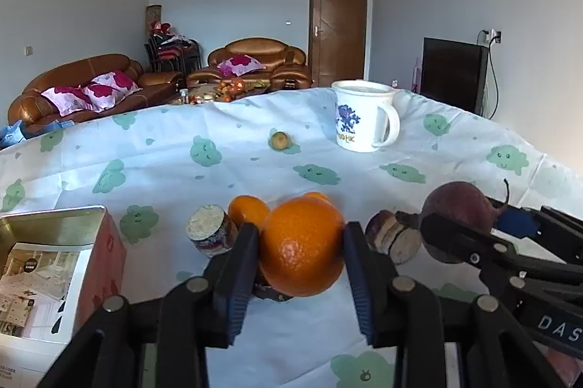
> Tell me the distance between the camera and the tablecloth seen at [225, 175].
About 0.356 metres from the camera.
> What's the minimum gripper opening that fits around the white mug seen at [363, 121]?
Just about 0.095 metres.
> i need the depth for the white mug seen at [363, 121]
Its depth is about 0.408 metres.
